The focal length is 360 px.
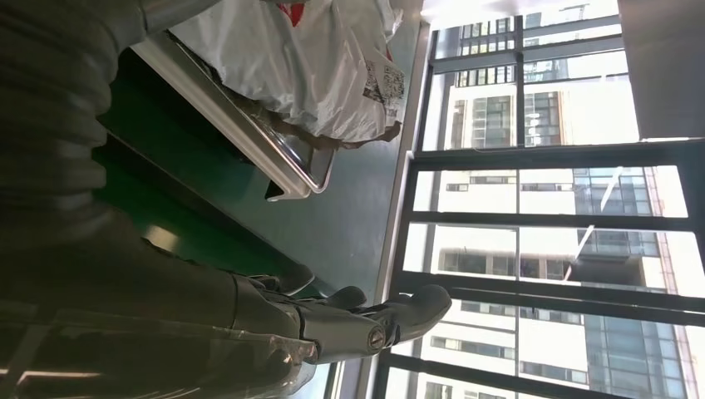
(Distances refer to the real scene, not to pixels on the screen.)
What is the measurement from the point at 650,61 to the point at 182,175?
8.197 feet

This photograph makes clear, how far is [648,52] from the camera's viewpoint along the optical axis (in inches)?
74.82

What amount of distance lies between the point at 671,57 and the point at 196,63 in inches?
100.23

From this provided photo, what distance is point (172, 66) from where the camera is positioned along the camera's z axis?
131 millimetres

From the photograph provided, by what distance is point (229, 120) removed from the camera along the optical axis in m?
0.16

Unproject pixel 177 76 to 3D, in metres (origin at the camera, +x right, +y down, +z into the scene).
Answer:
(-0.065, -0.048, 0.134)

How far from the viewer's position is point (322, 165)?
0.685ft

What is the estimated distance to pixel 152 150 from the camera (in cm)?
16.8

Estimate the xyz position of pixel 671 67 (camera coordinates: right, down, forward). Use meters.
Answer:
(1.658, -0.708, 1.837)

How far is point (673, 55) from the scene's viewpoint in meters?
1.86

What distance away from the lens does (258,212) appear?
242mm

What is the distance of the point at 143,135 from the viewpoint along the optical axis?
0.16 m

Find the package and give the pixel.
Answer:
[308, 67]
